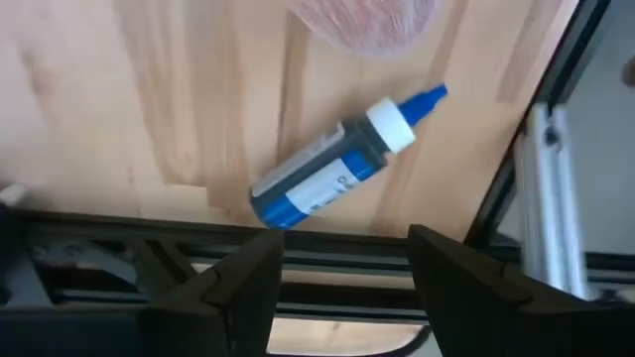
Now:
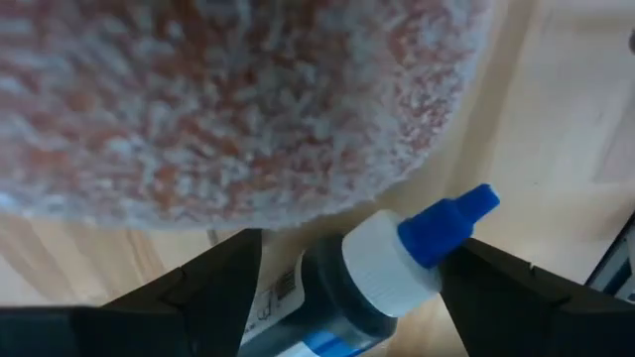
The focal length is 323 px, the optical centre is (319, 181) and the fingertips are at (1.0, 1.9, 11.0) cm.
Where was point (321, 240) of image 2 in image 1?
[348, 116]
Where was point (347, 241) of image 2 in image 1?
[370, 115]
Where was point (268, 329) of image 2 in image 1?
[323, 151]
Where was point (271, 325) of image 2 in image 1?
[324, 150]
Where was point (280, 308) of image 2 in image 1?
[328, 142]
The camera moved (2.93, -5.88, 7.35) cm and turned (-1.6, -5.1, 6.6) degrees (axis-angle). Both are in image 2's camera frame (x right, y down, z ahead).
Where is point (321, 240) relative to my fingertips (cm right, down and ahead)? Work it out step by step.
Match in image 1: (348, 116)
Lens distortion: small
Without the rotation = (348, 116) rotated by (1.6, 5.1, -6.6) degrees = (369, 101)
Parallax in y = 101 - 240 = -139 px
Pixels from centre = 101 - 181 = -80 px
Depth = (focal length * move down - pixels from centre * move ahead) / parallax = (323 * (-5.88) - (-80) * 7.35) / (-139) = (-1899.24 - (-588)) / (-139) = -1311.24 / (-139) = 9.4 cm
Right of the camera = (x - centre x) * depth / focal length = (321 - 319) * 9.4 / 323 = 0.1 cm
Down from the camera = (y - centre y) * depth / focal length = (240 - 181) * 9.4 / 323 = 1.7 cm
From the fingertips = (right, down, depth) - fingertips = (0.1, 1.7, 9.4) - (1.0, 1.9, 11.0) = (-0.9, -0.2, -1.6) cm
Between the fingers? yes
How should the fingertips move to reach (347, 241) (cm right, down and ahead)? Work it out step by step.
Match in image 1: (370, 115)
Lens distortion: small
Without the rotation = (370, 115) rotated by (1.6, 5.1, -6.6) degrees = (392, 97)
Parallax in y = 97 - 241 = -144 px
Pixels from centre = 97 - 181 = -84 px
Depth = (focal length * move down - pixels from centre * move ahead) / parallax = (323 * (-5.88) - (-84) * 7.35) / (-144) = (-1899.24 - (-617.4)) / (-144) = -1281.84 / (-144) = 8.9 cm
Right of the camera = (x - centre x) * depth / focal length = (347 - 319) * 8.9 / 323 = 0.8 cm
Down from the camera = (y - centre y) * depth / focal length = (241 - 181) * 8.9 / 323 = 1.7 cm
From the fingertips = (right, down, depth) - fingertips = (0.8, 1.7, 8.9) - (1.0, 1.9, 11.0) = (-0.2, -0.2, -2.1) cm
Between the fingers? yes
